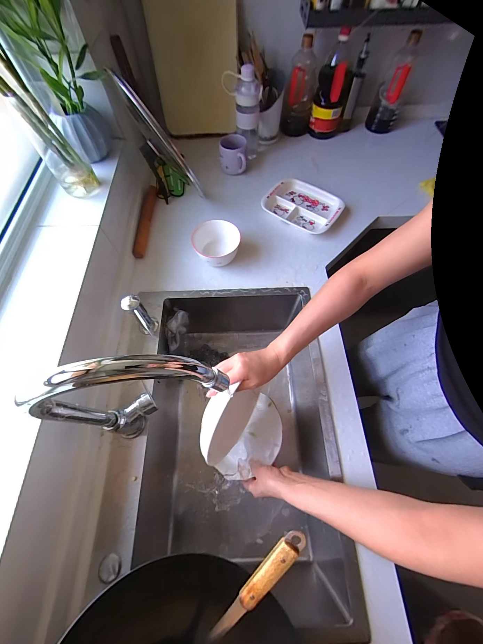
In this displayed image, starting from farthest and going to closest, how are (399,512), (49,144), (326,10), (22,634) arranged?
(326,10), (49,144), (22,634), (399,512)

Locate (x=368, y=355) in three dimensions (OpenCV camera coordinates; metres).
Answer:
(0.316, 0.083, 0.629)

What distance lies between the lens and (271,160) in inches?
34.69

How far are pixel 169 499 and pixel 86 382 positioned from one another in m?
0.699

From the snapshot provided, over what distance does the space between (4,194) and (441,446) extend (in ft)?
3.584

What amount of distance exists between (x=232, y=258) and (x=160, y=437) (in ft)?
1.986

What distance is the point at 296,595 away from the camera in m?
0.452

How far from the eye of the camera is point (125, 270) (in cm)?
67.0

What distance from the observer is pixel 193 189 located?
2.594ft

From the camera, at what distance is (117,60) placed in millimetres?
722

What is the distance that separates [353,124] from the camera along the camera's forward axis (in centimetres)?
94.6

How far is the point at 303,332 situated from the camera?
46.1 cm

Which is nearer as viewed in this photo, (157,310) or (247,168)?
(157,310)

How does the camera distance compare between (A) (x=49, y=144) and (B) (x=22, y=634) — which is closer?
(B) (x=22, y=634)

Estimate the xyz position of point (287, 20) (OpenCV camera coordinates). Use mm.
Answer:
(148, -968, 812)

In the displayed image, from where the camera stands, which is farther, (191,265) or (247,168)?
(247,168)

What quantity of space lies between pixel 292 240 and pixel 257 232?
0.107 meters

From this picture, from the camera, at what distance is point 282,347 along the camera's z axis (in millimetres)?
467

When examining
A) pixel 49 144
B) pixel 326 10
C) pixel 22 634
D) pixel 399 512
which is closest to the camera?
pixel 399 512

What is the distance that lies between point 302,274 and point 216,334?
32.4cm

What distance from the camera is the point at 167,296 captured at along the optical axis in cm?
64.7

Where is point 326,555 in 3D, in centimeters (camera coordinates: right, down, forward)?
(19.3, 53.1, 57.6)

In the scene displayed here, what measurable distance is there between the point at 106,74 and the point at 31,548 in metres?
0.939
